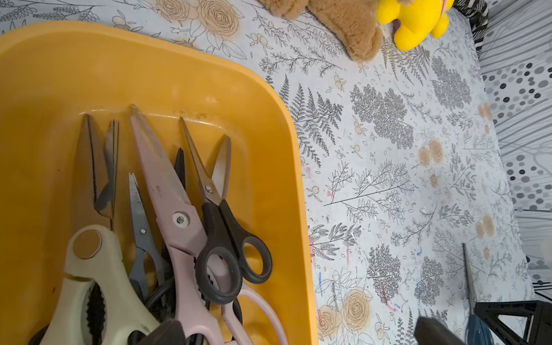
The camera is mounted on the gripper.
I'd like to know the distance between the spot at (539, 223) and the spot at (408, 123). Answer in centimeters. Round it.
46 centimeters
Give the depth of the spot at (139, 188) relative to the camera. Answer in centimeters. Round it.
19 centimeters
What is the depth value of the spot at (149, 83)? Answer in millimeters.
180 millimeters
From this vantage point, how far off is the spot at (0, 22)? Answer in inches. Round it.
7 inches
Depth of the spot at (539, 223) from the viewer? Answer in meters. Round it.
0.52 meters
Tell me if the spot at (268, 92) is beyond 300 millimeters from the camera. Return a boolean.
False
